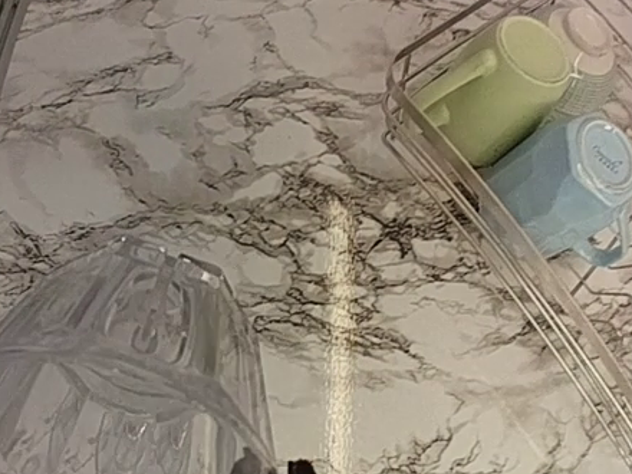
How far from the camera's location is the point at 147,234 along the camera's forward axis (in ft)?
1.15

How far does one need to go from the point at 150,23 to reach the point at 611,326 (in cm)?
49.7

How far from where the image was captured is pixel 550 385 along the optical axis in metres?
0.35

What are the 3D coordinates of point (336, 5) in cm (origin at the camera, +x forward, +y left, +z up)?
(42.1, -2.3, 21.7)

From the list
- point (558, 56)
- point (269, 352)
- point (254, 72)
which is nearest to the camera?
point (558, 56)

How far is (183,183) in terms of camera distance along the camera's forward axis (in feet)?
1.19

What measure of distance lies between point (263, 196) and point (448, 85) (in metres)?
0.16

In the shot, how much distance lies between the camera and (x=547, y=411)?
350 millimetres

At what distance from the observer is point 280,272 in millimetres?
355

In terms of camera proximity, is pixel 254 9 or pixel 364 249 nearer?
pixel 364 249

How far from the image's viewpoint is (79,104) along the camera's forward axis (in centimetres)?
37.1

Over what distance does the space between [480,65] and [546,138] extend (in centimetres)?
6.1

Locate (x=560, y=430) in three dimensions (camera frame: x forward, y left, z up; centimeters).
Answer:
(34.7, -20.5, -15.8)

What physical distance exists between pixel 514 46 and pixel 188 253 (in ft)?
0.88

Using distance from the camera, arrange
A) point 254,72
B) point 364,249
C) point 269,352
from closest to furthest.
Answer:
point 269,352 < point 364,249 < point 254,72

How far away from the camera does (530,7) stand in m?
0.45

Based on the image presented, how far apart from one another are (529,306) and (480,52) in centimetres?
20.5

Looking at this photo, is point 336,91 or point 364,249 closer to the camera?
point 364,249

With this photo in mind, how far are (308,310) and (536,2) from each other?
411 millimetres

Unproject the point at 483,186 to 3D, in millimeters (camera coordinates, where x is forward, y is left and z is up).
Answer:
(266, -96, 29)

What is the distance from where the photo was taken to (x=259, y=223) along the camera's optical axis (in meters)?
0.36

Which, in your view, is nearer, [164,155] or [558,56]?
[558,56]

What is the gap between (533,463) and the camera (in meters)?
0.34
